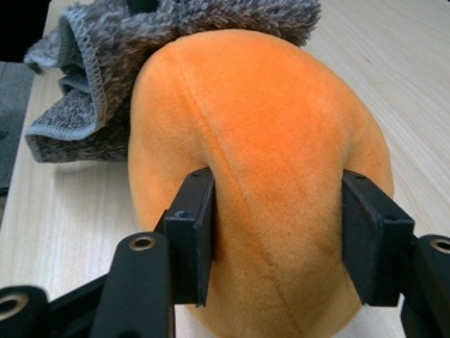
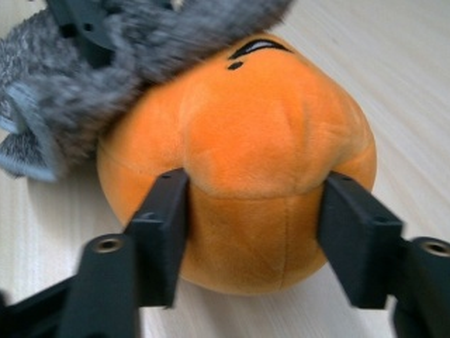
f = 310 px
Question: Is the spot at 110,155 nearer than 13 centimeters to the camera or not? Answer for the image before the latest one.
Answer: No

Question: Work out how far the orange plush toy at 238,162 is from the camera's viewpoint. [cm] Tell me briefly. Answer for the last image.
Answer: Close to 8.1 centimeters.

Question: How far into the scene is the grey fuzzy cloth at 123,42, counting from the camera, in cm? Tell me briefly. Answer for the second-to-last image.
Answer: Maybe 13.5 centimeters.

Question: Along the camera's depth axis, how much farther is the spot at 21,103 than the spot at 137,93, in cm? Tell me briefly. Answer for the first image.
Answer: 119.3 centimeters behind.

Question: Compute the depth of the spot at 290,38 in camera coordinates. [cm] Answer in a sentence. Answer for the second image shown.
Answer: I'd say 33.9 centimeters.

